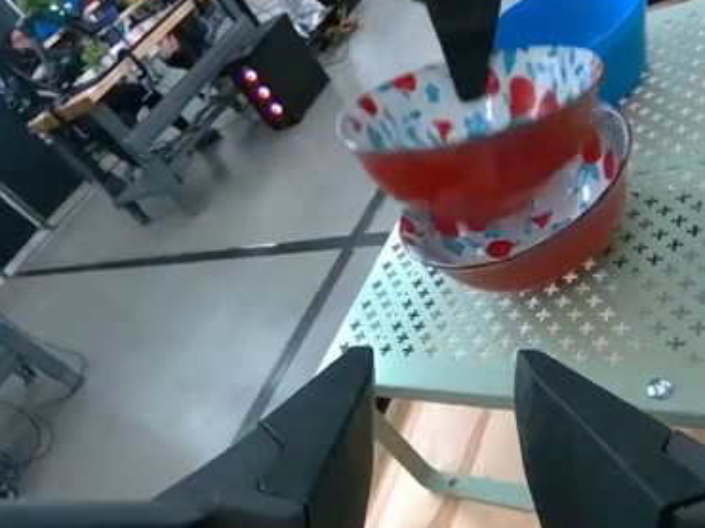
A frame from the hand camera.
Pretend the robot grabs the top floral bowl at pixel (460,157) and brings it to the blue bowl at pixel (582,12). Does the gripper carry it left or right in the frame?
right
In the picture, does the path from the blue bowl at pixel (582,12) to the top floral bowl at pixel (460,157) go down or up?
down
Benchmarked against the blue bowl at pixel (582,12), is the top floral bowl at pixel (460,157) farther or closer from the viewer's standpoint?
closer
